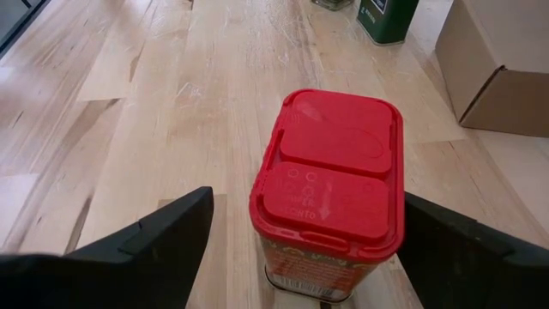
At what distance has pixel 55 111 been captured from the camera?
231 millimetres

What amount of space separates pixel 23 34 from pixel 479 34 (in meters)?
0.441

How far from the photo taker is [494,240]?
0.210ft

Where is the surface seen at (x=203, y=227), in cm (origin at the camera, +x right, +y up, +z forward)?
(-2.4, -2.4, 9.3)

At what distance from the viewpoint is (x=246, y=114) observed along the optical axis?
0.222m

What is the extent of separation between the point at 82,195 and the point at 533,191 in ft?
0.955

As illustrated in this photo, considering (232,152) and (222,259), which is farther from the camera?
(232,152)

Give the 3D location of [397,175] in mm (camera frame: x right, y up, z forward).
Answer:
(38, -6, 87)

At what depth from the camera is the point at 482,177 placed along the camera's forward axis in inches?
7.19

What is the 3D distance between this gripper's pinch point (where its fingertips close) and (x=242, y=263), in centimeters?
6.7

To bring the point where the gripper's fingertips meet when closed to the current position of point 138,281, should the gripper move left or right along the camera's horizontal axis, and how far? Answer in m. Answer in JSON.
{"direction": "left", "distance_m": 0.039}

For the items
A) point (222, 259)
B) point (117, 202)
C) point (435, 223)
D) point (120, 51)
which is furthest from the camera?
point (120, 51)

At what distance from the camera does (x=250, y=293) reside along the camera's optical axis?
145mm

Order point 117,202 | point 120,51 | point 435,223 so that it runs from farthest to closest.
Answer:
point 120,51, point 117,202, point 435,223

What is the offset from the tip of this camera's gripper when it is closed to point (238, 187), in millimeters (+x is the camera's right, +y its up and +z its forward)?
(-35, -2, 74)

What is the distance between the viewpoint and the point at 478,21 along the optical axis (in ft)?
0.654

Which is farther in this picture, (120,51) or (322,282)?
(120,51)

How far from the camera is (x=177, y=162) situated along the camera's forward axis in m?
0.196

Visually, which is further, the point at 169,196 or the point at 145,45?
the point at 145,45

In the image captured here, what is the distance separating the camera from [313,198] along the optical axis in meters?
0.080

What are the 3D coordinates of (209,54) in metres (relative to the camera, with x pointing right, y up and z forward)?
(-0.064, 0.100, 0.274)

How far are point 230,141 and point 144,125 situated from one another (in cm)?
7.2

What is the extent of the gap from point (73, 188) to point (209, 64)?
15.3 cm

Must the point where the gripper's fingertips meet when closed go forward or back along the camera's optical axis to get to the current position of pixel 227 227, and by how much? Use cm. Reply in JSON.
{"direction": "forward", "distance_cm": 5.7}

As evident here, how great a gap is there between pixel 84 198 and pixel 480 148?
275 millimetres

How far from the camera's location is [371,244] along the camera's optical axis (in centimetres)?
7.5

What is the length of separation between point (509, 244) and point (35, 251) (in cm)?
22.0
